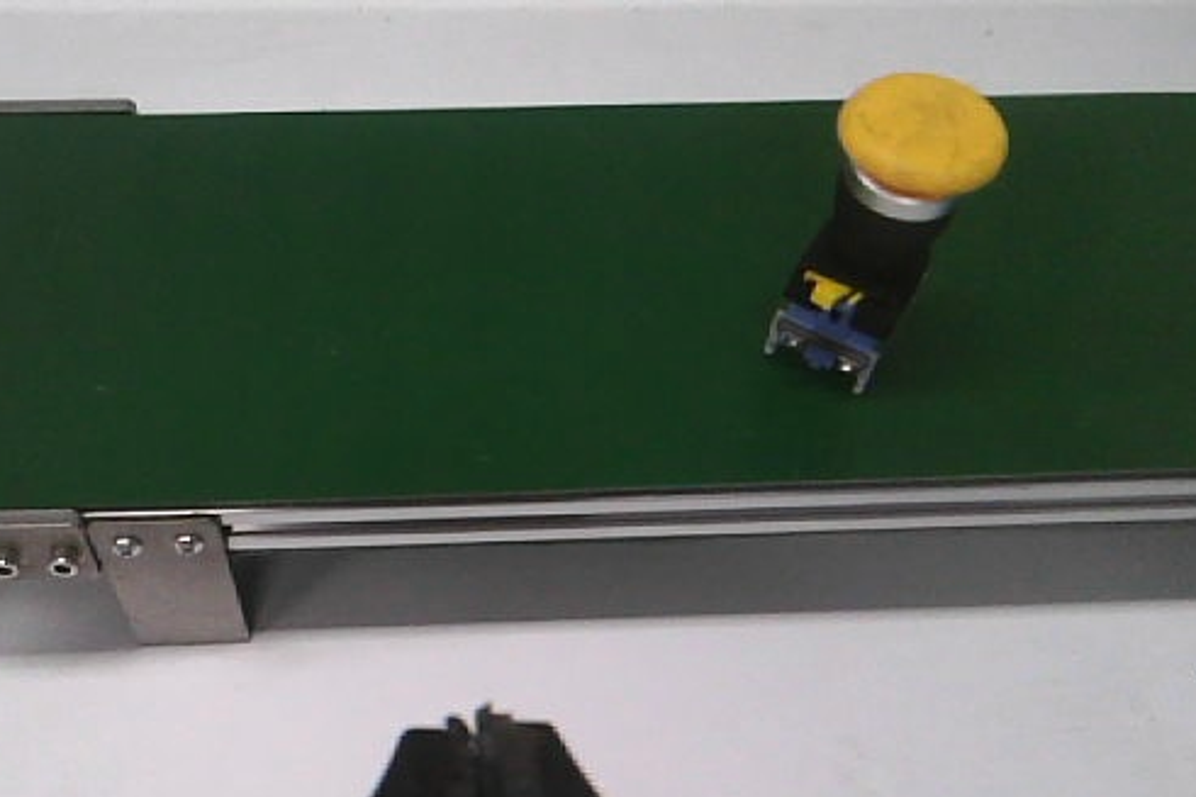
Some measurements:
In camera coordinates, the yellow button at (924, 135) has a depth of 28 cm.
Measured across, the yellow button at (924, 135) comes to 4 cm.
